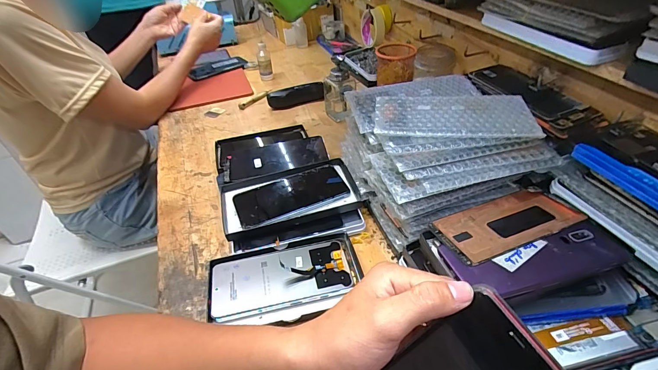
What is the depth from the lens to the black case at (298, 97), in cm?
77.4
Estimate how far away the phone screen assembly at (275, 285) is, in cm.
41.2
